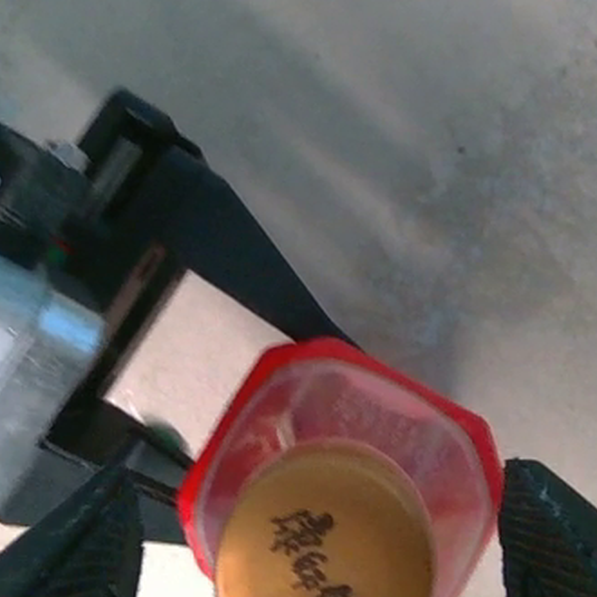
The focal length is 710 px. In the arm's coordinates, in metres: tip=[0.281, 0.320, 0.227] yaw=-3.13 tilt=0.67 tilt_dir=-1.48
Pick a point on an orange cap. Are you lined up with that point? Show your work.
Orange cap: pixel (324, 567)
Where the gripper would land if lowered straight down: (320, 499)
Offset right in the picture ≈ 0.000 m
Offset up in the picture ≈ -0.008 m
Picture right, in the arm's axes = (cos(yaw), sin(yaw)) = (cos(-3.13), sin(-3.13)) = (-1.000, -0.012)
Picture up, in the arm's axes = (-sin(yaw), cos(yaw)) = (0.012, -1.000)
Move = offset right × picture right + offset up × picture up = 0.000 × (-1.000, -0.012) + (-0.008) × (0.012, -1.000) = (0.000, 0.008) m
Target = tip + move = (0.281, 0.320) + (0.000, 0.008) = (0.281, 0.328) m
Distance to move = √(0.000² + 0.008²) = 0.008 m
Lined up (within 0.02 m)? 0.008 < 0.02, so yes
